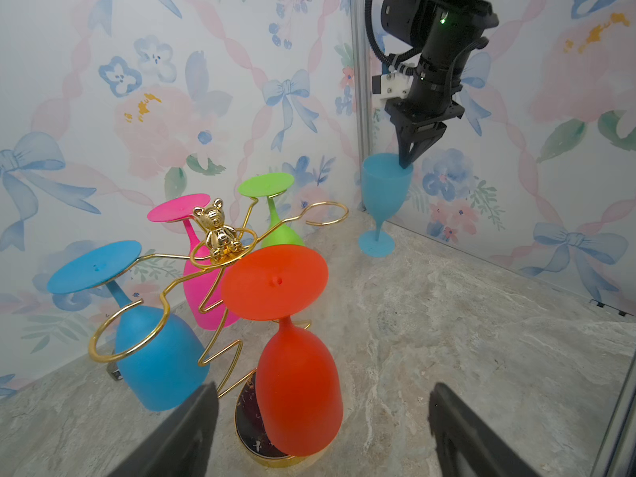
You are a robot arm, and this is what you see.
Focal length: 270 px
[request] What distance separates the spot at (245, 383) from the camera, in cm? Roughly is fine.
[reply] 47
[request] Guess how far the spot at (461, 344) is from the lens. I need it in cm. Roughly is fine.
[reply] 46
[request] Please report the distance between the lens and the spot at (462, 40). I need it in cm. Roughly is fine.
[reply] 30
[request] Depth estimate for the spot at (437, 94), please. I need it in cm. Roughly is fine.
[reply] 34
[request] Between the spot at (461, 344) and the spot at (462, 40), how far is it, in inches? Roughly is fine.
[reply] 17
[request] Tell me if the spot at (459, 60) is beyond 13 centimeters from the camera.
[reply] yes
